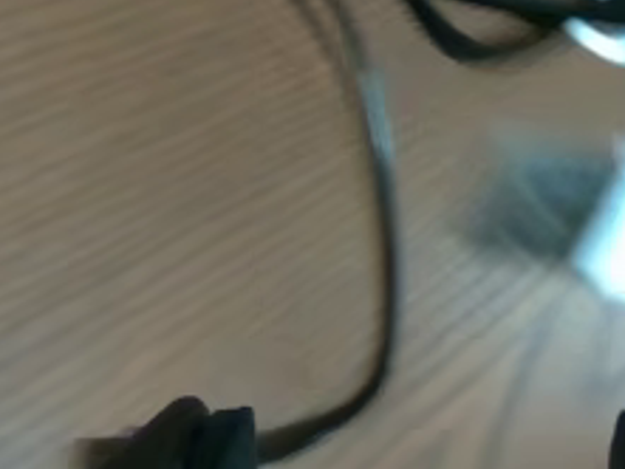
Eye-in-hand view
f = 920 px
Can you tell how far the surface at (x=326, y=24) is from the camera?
11 inches
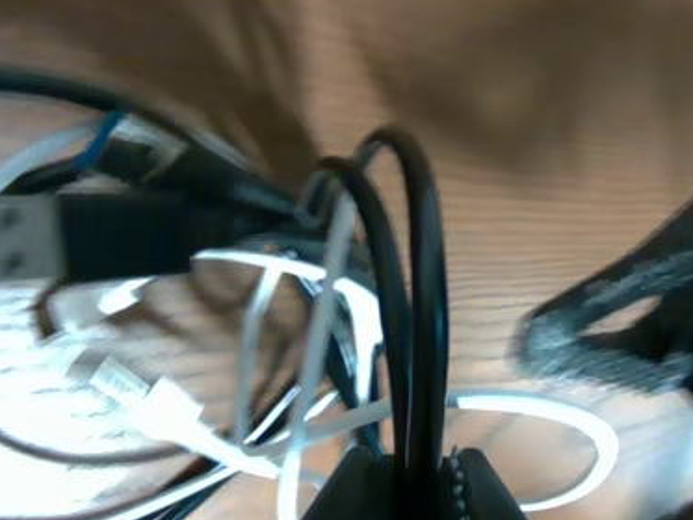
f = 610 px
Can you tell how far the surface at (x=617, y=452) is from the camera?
15 inches
